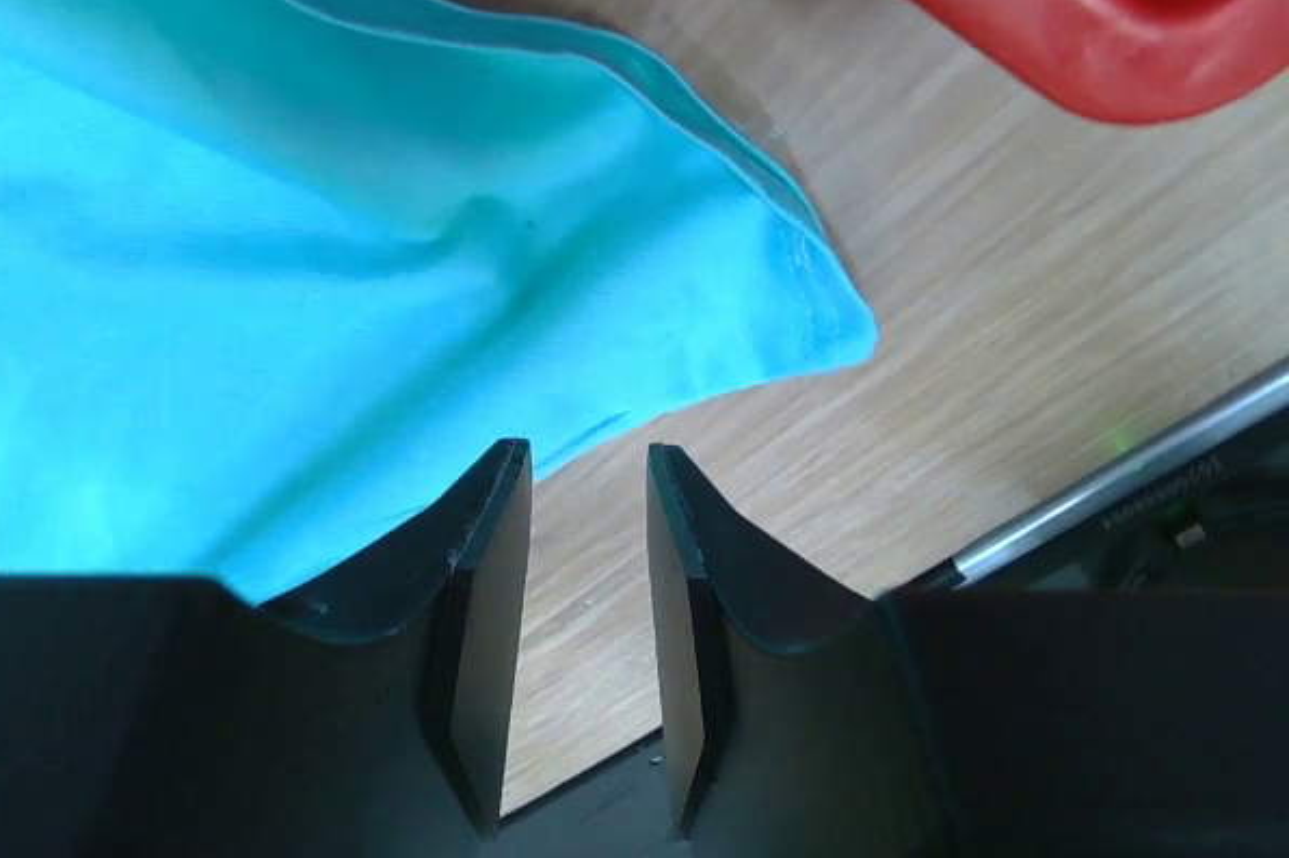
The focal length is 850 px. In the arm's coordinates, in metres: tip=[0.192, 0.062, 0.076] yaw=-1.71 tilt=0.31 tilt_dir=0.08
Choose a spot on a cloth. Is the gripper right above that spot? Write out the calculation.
Cloth: pixel (277, 228)
Going straight down, the gripper lands at: (605, 309)
Gap right in the image: about -0.079 m
Gap up in the image: about 0.013 m
Image right, in the arm's axes = (cos(yaw), sin(yaw)) = (cos(-1.71), sin(-1.71)) = (-0.139, -0.990)
Image up, in the arm's axes = (-sin(yaw), cos(yaw)) = (0.990, -0.139)
Move = gap right * image right + gap up * image up = -0.079 * (-0.139, -0.990) + 0.013 * (0.990, -0.139) = (0.024, 0.076) m
New position = tip + move = (0.192, 0.062) + (0.024, 0.076) = (0.216, 0.138) m
Length of the move = sqrt(0.024^2 + 0.076^2) = 0.080 m
Lined up (within 0.02 m)? 0.080 >= 0.02, so no
